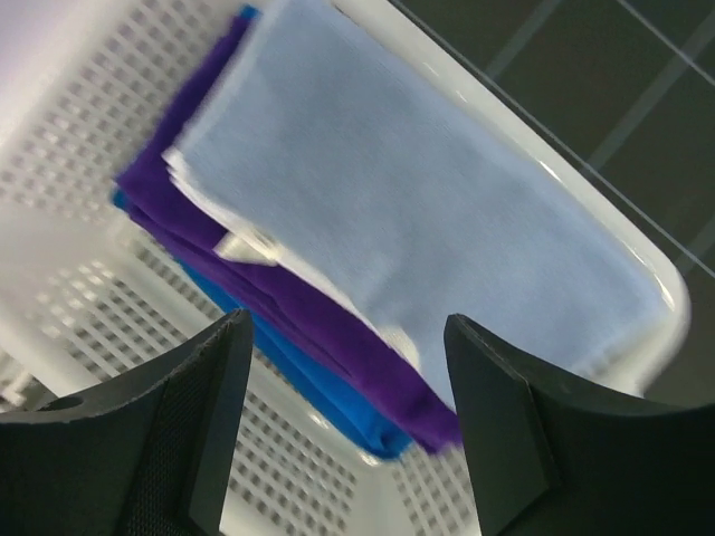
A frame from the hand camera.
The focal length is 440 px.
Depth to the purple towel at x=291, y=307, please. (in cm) 28.5 cm
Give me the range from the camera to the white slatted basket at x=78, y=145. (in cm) 25.9 cm
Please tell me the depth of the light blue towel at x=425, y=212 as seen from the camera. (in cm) 23.9 cm
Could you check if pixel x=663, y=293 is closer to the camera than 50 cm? Yes
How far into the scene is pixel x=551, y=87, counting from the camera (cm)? 32.7 cm
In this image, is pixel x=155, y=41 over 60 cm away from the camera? No
